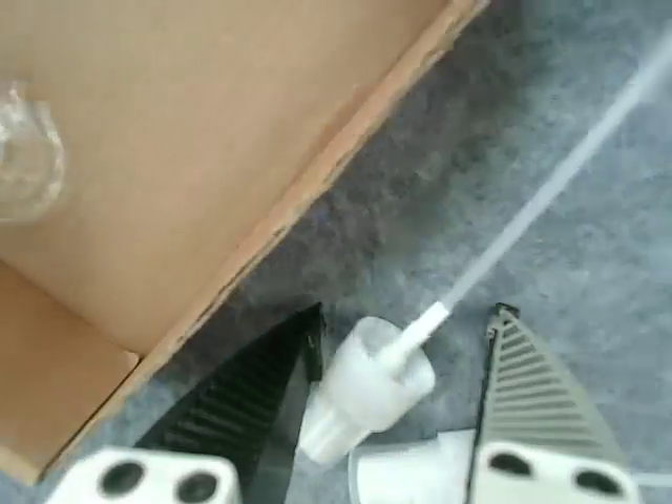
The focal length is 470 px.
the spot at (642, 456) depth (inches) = 5
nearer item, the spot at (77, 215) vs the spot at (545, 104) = spot at (545, 104)
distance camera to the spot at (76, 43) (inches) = 4
